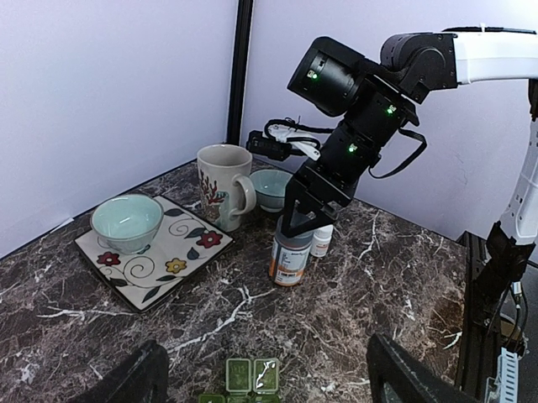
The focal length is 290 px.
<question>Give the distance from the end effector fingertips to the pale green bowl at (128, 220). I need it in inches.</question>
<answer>From the end effector fingertips to the pale green bowl at (128, 220) it is 16.7 in.</answer>
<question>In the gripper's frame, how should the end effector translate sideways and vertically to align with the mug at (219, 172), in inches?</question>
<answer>The in-plane displacement from the gripper axis to the mug at (219, 172) amounts to 2.8 in left and 1.9 in down.</answer>
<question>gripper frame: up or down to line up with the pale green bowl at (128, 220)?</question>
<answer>To aim directly at the pale green bowl at (128, 220), the end effector must shift, in its own frame, down.</answer>
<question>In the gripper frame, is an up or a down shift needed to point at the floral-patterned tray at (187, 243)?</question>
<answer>In the gripper's frame, pointing straight at the floral-patterned tray at (187, 243) requires the gripper to move down.</answer>
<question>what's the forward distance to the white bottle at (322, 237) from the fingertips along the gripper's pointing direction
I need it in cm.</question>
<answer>Projected onto the approach axis, the distance from the fingertips to the white bottle at (322, 237) comes to 34.3 cm.</answer>
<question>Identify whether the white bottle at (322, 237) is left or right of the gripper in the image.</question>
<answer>The lateral correction needed for the white bottle at (322, 237) is to the right.</answer>
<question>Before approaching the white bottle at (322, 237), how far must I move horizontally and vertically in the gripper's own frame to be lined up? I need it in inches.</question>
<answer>The alignment correction needed for the white bottle at (322, 237) in the tool frame is 3.7 in right and 6.1 in down.</answer>
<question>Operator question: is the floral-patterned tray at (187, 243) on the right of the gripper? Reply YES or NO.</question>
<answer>NO.</answer>
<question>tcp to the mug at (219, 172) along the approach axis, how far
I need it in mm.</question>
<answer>For the fingertips to be even with the mug at (219, 172), the arm must advance 360 mm.</answer>
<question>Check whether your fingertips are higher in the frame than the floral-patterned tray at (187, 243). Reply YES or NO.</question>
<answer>NO.</answer>
